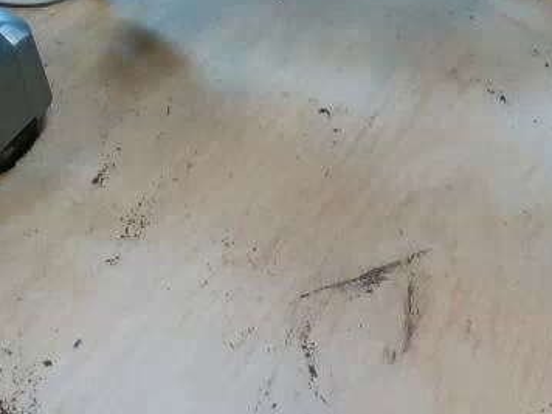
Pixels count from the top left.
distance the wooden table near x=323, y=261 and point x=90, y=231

3.7 in

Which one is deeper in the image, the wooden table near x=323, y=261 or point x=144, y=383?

The wooden table near x=323, y=261

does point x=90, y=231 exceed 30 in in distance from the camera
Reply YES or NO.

NO

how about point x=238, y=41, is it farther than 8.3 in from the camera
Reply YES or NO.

YES

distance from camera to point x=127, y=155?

16.1 in

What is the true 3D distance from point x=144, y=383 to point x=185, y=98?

6.7 in

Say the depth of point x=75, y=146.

16.1 in

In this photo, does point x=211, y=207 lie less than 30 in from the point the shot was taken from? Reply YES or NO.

YES

